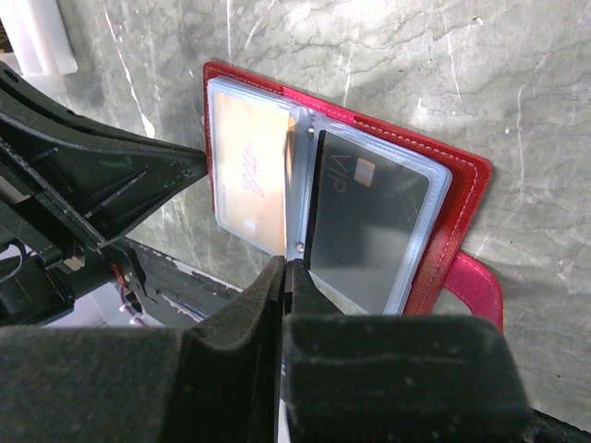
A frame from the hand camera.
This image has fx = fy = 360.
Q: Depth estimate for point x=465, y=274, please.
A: Maybe 0.151 metres.
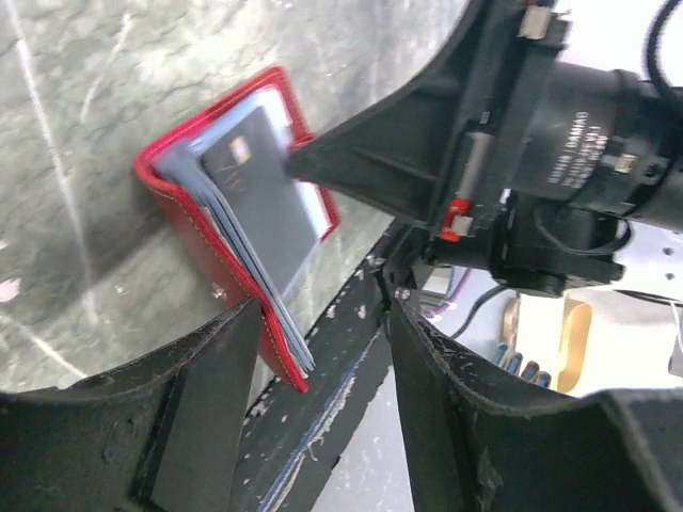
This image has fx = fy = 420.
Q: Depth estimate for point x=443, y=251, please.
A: Maybe 0.377 metres.
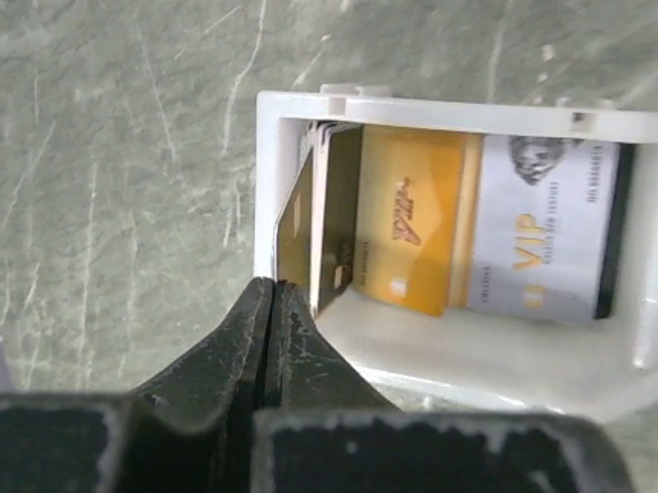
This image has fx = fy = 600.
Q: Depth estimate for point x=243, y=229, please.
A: Maybe 0.353 metres.
